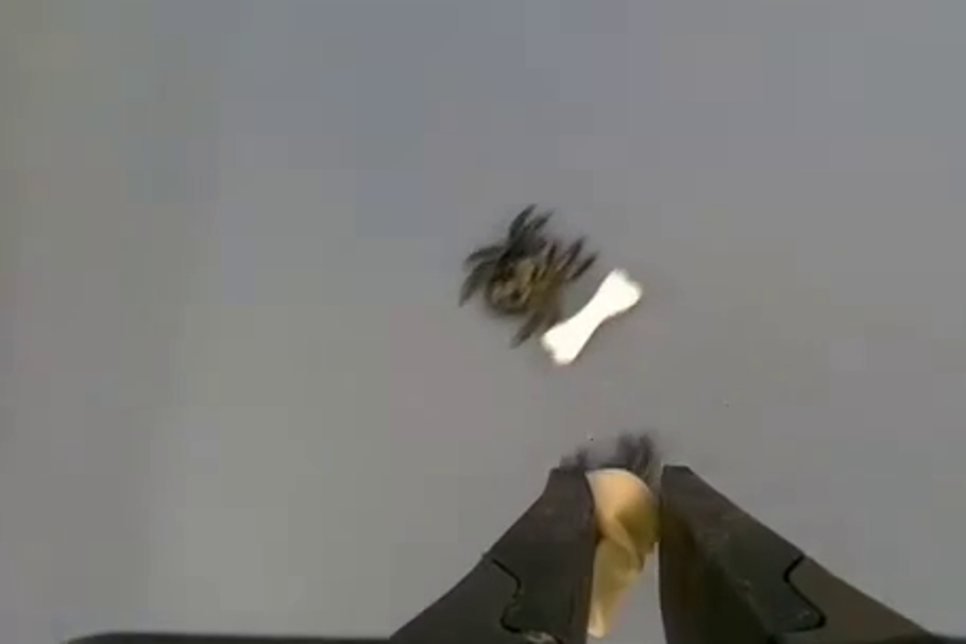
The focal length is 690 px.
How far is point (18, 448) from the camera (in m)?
0.185
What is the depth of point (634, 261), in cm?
17.0
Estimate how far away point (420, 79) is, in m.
0.181
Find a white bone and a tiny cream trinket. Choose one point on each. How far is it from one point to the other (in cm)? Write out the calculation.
White bone: at (592, 318), depth ≈ 16.6 cm
Tiny cream trinket: at (619, 528), depth ≈ 10.1 cm
Offset in the image plane ≈ 3.7 cm
Depth offset = 16.6 - 10.1 = 6.5 cm
Straight-line distance = sqrt(offset in the image plane^2 + depth offset^2) = sqrt(3.7^2 + 6.5^2) = 7.5 cm
